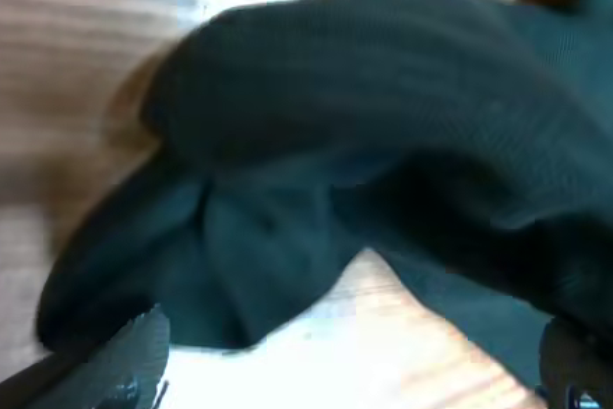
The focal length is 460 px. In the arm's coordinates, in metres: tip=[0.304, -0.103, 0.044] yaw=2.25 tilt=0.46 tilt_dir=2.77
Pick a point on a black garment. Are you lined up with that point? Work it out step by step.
Black garment: at (549, 183)
Where the gripper would land: (293, 248)
Offset right in the picture: about 0.040 m
Offset up in the picture: about 0.031 m
Picture right, in the arm's axes = (cos(yaw), sin(yaw)) = (cos(2.25), sin(2.25)) = (-0.628, 0.778)
Picture up, in the arm's axes = (-sin(yaw), cos(yaw)) = (-0.778, -0.628)
Move = offset right * picture right + offset up * picture up = 0.040 * (-0.628, 0.778) + 0.031 * (-0.778, -0.628) = (-0.049, 0.012) m
Target = tip + move = (0.304, -0.103) + (-0.049, 0.012) = (0.255, -0.091) m
Length of the move = sqrt((-0.049)^2 + 0.012^2) = 0.050 m
Lined up (within 0.02 m)? 0.050 >= 0.02, so no
